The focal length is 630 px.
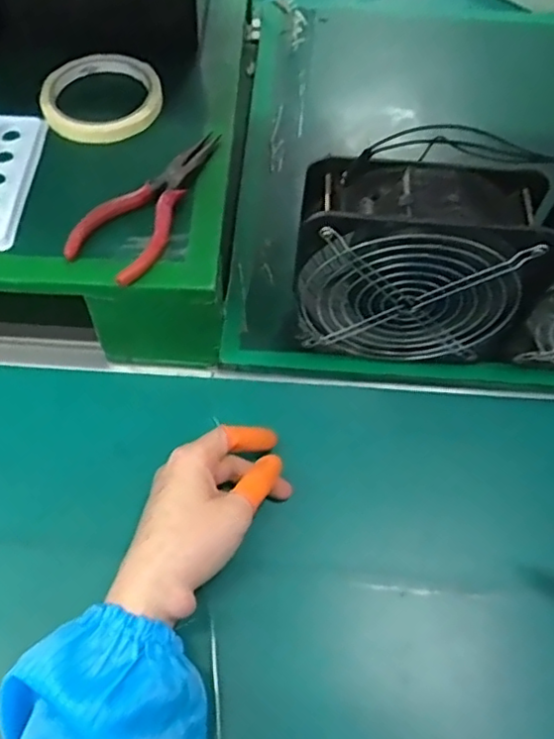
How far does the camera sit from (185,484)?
0.380 m

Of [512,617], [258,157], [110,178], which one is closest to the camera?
[512,617]

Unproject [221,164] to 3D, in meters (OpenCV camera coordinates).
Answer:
(-0.041, -0.152, 0.464)

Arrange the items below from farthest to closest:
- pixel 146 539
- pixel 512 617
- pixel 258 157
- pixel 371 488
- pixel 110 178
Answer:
pixel 258 157, pixel 110 178, pixel 371 488, pixel 512 617, pixel 146 539

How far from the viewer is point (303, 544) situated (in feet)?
1.409

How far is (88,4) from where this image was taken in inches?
20.05

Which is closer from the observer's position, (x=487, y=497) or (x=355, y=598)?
(x=355, y=598)

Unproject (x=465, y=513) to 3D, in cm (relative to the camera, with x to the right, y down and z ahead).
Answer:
(13.3, 10.2, 45.7)

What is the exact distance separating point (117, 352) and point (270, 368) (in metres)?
0.117

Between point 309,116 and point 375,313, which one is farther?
point 309,116

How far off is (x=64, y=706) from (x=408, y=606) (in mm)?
219

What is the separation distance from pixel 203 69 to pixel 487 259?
31.6 cm

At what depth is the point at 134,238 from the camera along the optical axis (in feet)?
1.382

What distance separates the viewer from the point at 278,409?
1.550 feet

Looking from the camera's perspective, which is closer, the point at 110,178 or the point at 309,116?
the point at 110,178

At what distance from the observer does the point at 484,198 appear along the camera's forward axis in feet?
1.259

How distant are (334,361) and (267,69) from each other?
1.182 feet

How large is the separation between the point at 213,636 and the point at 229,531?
74mm

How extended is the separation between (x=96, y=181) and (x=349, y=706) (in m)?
0.410

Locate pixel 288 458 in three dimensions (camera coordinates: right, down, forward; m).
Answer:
(0.008, 0.063, 0.457)

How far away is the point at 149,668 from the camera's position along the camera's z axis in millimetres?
323

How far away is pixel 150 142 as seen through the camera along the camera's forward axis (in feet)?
1.729

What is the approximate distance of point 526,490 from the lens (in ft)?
1.533
